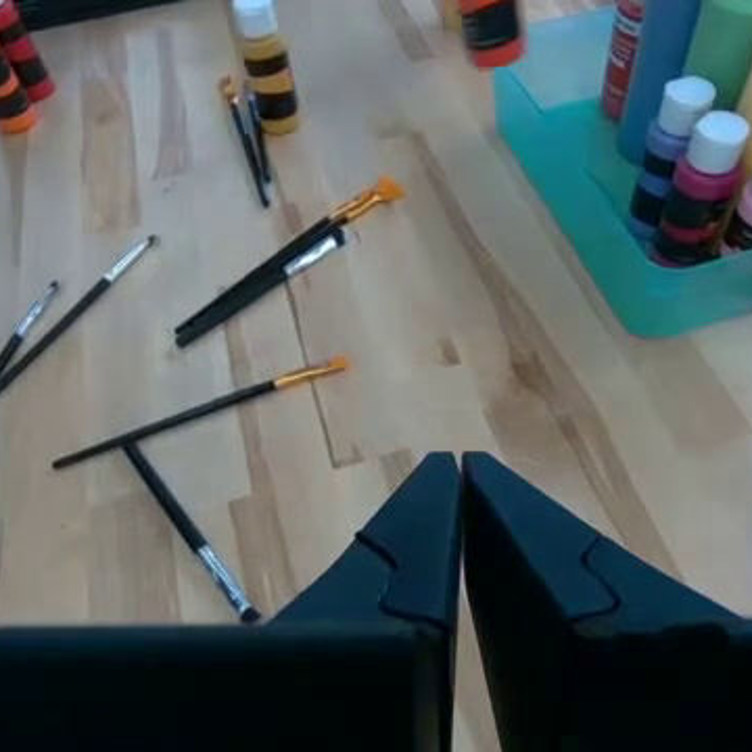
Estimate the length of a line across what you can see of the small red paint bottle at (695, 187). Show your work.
Actual span ≈ 3.1 cm
Opposite edges: (673, 180), (729, 198)
Span in pixels = √((729 - 673)² + (198 - 180)²) = 59 px
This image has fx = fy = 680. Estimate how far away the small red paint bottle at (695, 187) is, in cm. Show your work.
Depth = focal length × actual span / span in pixels = 680 × 3.1 / 59 = 35.7 cm
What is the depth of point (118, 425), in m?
0.383
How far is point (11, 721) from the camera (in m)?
0.034
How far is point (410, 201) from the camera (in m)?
0.477
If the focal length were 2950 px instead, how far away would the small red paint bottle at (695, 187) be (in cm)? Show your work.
Depth = focal length × actual span / span in pixels = 2950 × 3.1 / 59 = 155.0 cm
